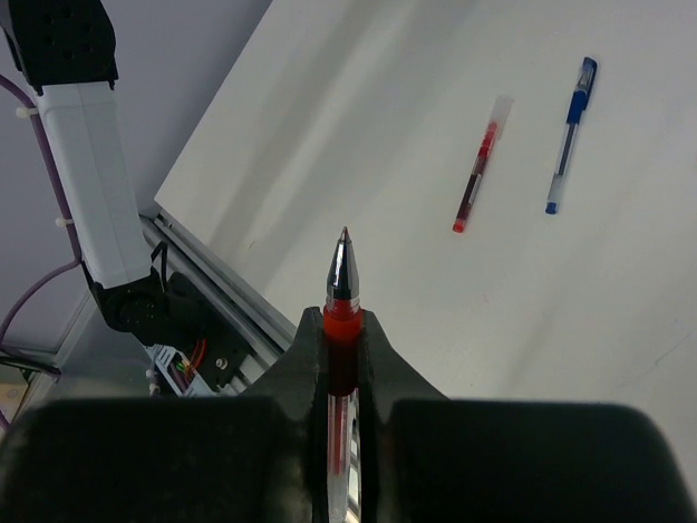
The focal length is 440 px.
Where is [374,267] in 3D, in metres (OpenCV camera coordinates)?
(0.026, 0.006, 0.451)

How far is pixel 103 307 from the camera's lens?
44.0cm

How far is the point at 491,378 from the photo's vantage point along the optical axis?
13.94 inches

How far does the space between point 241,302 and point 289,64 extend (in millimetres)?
358

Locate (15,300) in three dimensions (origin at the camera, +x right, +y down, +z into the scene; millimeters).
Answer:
(-539, 63, 700)

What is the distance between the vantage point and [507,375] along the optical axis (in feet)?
1.140

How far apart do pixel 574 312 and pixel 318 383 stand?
0.306 m

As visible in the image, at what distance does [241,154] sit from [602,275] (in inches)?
19.58

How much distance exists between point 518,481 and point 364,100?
1.788 ft

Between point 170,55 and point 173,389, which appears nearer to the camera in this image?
point 173,389

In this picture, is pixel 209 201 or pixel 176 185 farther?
pixel 176 185

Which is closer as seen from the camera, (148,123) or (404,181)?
(404,181)

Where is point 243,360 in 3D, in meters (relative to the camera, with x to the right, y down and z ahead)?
(-0.123, 0.117, 0.512)

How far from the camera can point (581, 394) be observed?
31.6 cm

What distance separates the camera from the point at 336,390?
117mm

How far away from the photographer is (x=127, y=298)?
451 millimetres

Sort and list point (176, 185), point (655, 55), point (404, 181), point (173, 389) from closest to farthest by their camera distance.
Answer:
point (655, 55) → point (404, 181) → point (173, 389) → point (176, 185)

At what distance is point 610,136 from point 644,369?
189mm

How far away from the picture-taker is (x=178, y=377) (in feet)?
1.850

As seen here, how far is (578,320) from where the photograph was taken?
0.331 meters

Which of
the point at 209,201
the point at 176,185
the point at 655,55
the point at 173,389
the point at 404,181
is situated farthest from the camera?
the point at 176,185

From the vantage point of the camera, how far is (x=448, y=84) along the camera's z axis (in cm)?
47.0

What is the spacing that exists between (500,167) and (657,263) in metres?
0.153
